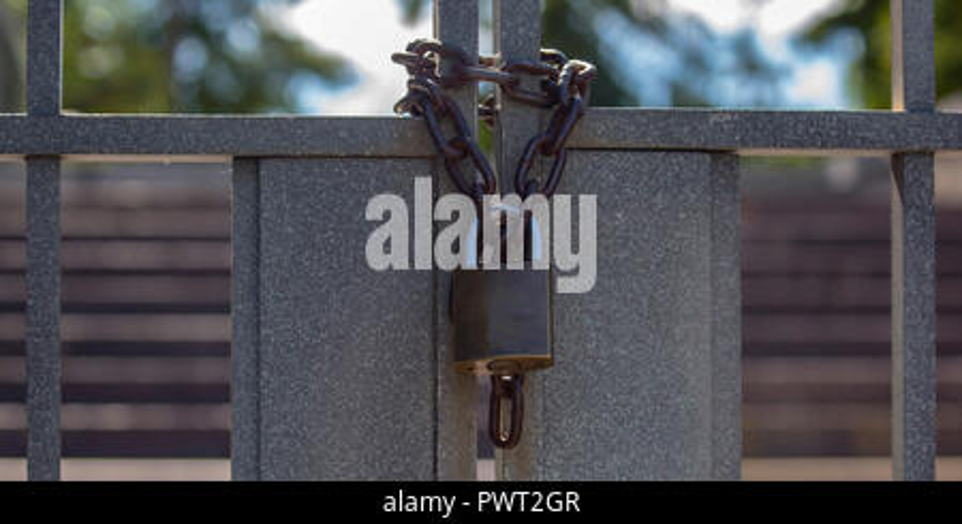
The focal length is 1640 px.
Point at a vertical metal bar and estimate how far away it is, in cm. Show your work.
Position in the image: (727, 321)
Edge pixels: (723, 155), (727, 480)
Span in the image = sqrt((727 - 723)**2 + (480 - 155)**2) = 325 px
Physical span ~ 19.0 cm
Depth = focal length * physical span / span in the image = 1640 * 19.0 / 325 = 95.9 cm
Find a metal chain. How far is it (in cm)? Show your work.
Position in the image: (509, 80)
Edge pixels: (409, 88), (571, 129)
Span in the image = sqrt((571 - 409)**2 + (129 - 88)**2) = 167 px
Physical span ~ 9.4 cm
Depth = focal length * physical span / span in the image = 1640 * 9.4 / 167 = 92.3 cm
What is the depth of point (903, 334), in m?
0.951
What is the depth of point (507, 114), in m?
0.929
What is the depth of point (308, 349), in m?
0.930
